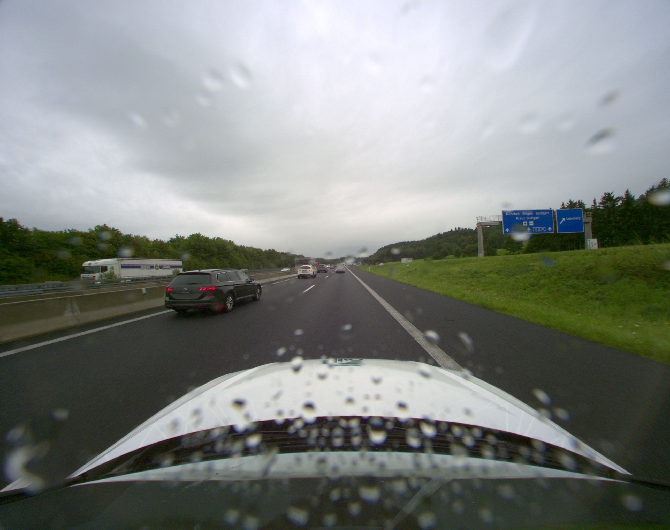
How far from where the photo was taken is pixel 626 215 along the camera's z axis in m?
61.2

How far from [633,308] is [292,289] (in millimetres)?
14331

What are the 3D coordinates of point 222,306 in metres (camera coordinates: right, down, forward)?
(-3.75, 1.33, 7.99)

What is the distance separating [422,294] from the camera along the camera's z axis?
12.3 metres

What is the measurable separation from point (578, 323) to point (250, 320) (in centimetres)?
802

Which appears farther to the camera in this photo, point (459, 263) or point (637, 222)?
point (637, 222)

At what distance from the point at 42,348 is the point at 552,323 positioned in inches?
432

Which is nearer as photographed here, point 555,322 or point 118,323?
point 555,322

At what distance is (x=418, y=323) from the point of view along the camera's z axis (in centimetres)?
635

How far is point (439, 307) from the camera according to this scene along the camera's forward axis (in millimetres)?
8581

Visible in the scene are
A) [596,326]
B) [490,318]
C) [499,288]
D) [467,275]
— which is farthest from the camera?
[467,275]

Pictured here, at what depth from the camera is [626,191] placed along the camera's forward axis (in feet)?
201

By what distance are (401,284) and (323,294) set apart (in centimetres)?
742

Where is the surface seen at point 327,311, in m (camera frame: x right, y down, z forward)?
(-0.39, 1.54, 8.11)

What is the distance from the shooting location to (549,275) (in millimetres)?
11763

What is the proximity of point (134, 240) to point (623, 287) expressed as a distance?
8447cm

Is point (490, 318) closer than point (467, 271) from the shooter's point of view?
Yes

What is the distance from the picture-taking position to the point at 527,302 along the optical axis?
28.3ft

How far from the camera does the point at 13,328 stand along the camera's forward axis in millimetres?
5491

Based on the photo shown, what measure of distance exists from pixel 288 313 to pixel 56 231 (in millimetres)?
77506

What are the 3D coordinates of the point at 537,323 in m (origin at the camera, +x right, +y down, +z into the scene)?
(4.97, 1.49, 6.31)

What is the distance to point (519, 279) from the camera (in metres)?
12.8

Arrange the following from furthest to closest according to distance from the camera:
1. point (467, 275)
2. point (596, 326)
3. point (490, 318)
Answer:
point (467, 275) > point (490, 318) > point (596, 326)
